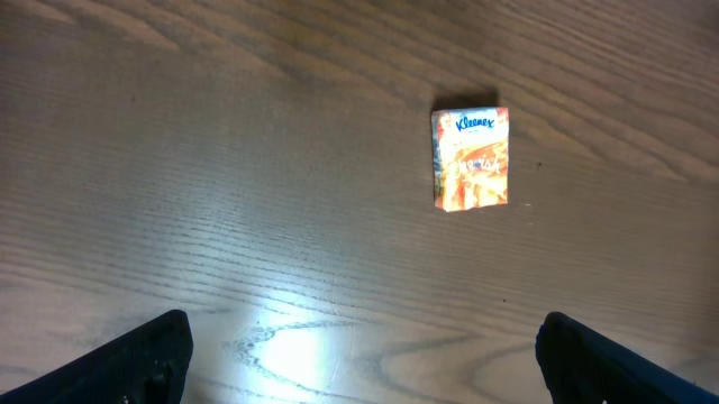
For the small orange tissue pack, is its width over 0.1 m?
no
